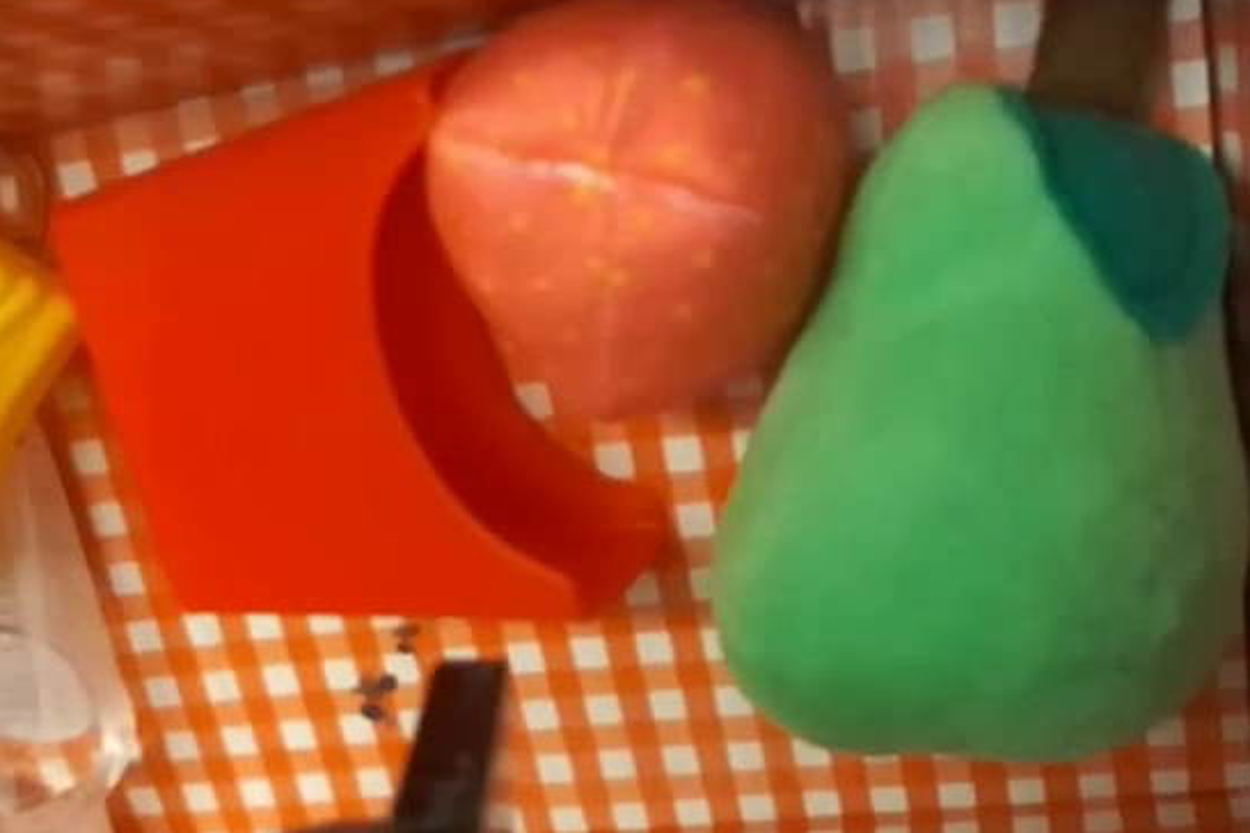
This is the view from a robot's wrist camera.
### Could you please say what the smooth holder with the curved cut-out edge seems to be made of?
It seems to be made of plastic.

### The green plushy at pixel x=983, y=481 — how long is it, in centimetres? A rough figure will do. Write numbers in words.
eight centimetres

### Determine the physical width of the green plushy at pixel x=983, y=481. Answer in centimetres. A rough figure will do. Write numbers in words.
five centimetres

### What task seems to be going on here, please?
Picking up or sorting toy food

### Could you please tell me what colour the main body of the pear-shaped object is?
The main body of the pear-shaped object is green.

